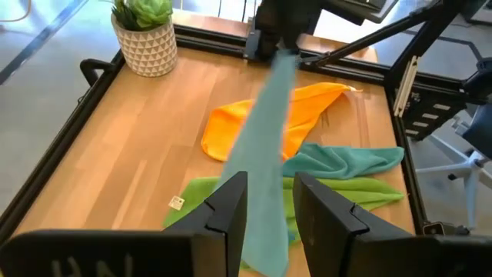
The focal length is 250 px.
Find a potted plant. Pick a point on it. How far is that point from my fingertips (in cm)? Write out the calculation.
Where the fingertips would meet: at (271, 184), depth ≈ 11.0 cm
Potted plant: at (141, 16), depth ≈ 52.3 cm
Forward = object depth − fingertip depth = 52.3 − 11.0 = 41.3 cm
Right of the fingertips ≈ -23.7 cm
Down from the fingertips ≈ -28.3 cm
Distance = √(forward² + right² + down²) = √(41.3² + (-23.7)² + (-28.3)²) = 55.4 cm
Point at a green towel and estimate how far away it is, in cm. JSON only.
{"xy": [328, 161], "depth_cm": 53.0}
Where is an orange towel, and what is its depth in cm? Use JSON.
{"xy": [315, 96], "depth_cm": 62.0}
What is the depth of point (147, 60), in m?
0.59
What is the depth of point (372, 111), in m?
0.66
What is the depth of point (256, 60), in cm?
69.3
